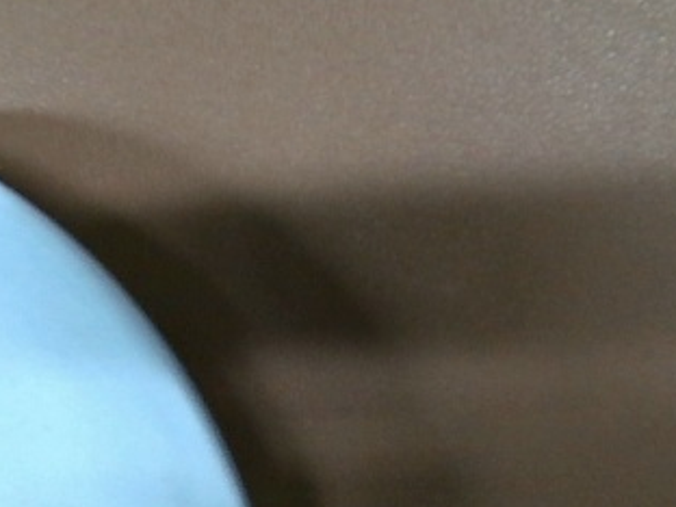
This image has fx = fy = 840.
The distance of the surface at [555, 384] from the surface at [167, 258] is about 3.0 in.
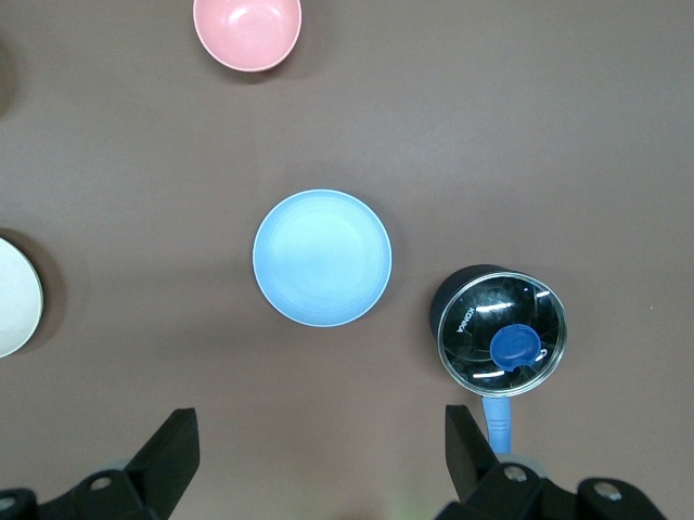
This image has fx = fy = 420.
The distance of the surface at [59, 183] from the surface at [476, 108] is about 24.2 in.
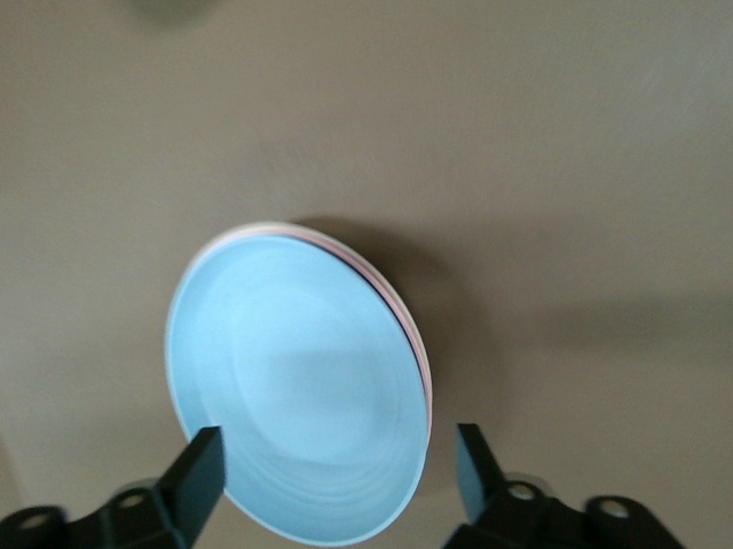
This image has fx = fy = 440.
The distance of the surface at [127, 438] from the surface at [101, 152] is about 9.7 in.
